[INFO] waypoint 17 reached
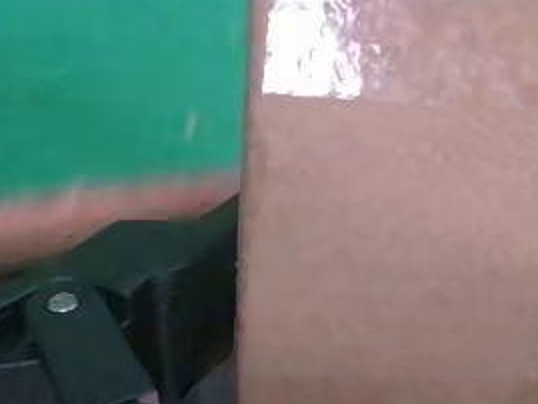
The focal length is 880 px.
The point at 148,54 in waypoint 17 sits 577 mm from the camera.
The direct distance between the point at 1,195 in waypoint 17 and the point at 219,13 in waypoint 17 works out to 184 mm.
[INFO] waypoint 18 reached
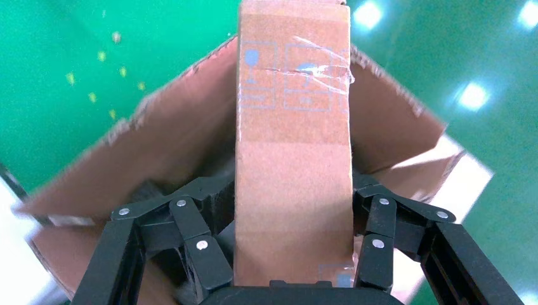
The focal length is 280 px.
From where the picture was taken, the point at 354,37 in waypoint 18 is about 566 mm away.
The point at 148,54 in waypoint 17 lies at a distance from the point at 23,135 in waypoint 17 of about 95 mm.
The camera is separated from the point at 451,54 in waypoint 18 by 576 mm.
